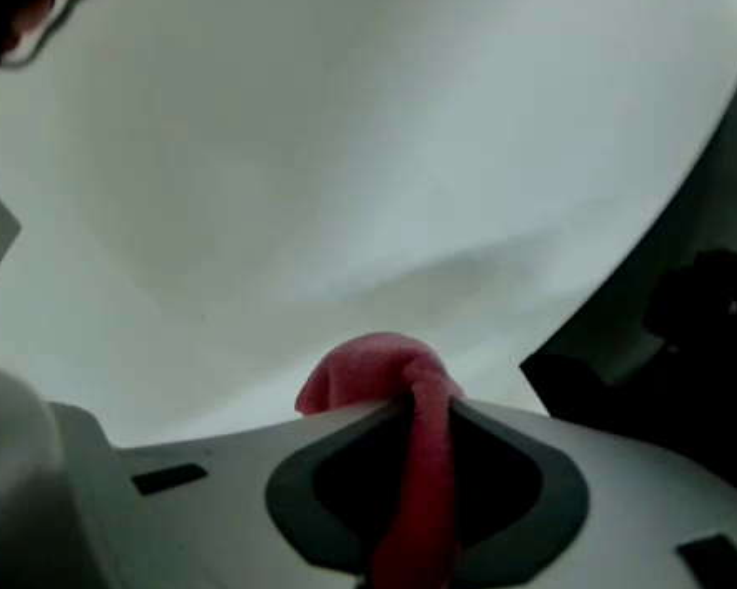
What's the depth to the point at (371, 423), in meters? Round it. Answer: Roughly 0.08 m.
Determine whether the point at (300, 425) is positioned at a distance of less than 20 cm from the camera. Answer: yes
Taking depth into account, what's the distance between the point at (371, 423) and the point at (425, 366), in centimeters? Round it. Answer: It's about 4 cm.
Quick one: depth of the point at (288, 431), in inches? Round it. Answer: 3 in, roughly.
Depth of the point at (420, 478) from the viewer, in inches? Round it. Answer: It's 3 in away.
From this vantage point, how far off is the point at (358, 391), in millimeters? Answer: About 123 mm.
